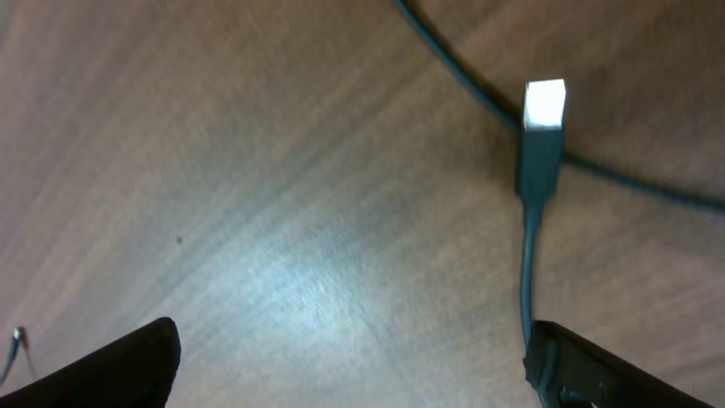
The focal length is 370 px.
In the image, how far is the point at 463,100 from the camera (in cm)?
14.3

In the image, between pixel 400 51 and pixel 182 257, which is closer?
pixel 400 51

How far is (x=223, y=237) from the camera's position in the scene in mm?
205

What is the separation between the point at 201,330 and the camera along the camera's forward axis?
225mm

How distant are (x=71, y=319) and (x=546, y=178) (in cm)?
34.3

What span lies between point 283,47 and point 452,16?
0.256ft

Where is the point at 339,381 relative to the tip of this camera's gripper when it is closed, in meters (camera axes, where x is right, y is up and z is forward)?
(-0.010, -0.056, 0.093)

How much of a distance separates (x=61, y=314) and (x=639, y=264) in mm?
377

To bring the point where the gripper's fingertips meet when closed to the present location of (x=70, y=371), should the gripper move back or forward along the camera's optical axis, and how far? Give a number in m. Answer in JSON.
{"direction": "back", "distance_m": 0.031}

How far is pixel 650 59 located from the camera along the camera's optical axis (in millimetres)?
118

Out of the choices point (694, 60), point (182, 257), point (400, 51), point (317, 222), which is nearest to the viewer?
point (694, 60)

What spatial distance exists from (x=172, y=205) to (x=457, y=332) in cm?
17.4

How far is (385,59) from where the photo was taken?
0.503 feet

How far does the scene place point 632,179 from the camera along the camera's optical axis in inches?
4.90

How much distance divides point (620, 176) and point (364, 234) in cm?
10.1

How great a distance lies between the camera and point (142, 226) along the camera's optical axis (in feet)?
0.76

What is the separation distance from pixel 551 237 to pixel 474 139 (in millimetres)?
47

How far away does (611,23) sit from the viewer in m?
0.12

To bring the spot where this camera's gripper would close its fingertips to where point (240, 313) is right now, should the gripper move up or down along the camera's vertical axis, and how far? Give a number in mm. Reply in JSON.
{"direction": "down", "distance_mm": 28}

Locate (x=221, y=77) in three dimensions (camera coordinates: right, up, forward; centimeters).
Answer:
(-7.1, 6.5, 19.0)

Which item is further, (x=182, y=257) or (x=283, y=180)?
(x=182, y=257)

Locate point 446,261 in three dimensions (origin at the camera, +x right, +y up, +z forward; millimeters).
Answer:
(37, -25, 155)

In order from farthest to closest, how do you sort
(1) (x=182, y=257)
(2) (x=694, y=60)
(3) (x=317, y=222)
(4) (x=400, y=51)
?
(1) (x=182, y=257), (3) (x=317, y=222), (4) (x=400, y=51), (2) (x=694, y=60)

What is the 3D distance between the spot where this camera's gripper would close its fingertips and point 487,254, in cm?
7.6

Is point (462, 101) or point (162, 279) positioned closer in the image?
point (462, 101)

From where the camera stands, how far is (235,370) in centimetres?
21.7

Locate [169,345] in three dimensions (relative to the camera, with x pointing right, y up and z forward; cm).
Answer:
(-4.7, -3.5, 9.0)
